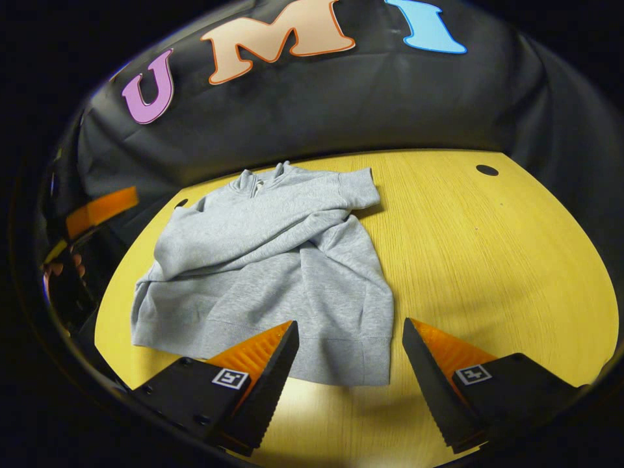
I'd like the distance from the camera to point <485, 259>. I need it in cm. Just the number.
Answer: 18.5
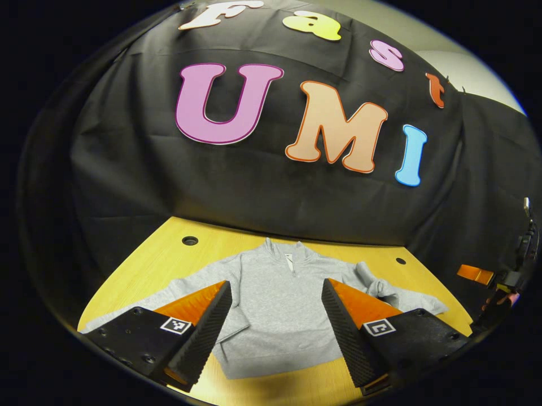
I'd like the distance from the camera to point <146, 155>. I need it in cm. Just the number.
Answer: 49.9
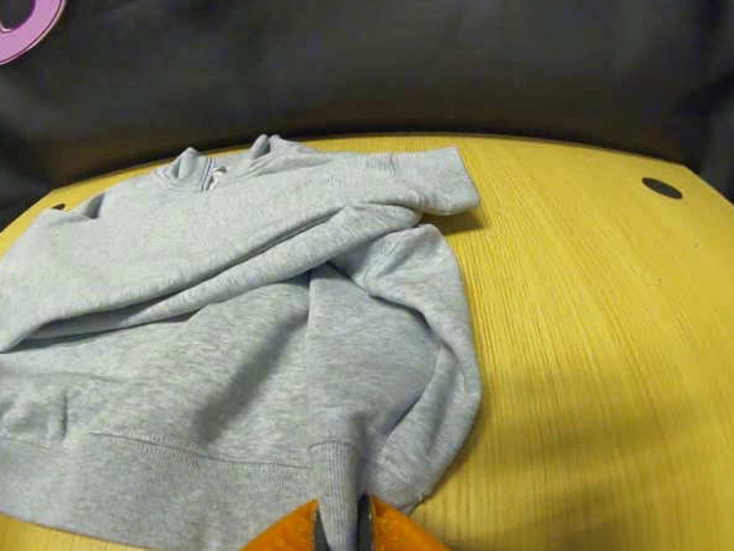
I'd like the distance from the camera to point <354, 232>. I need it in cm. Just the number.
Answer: 21.6
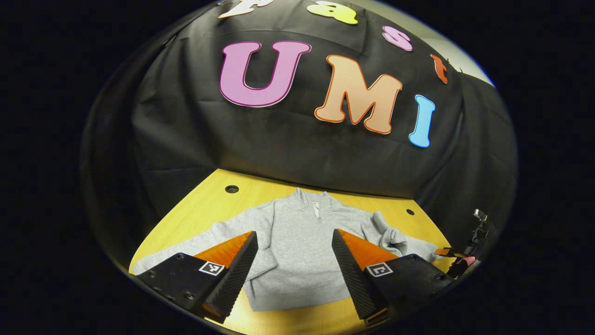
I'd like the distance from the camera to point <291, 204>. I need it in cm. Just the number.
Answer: 48.0
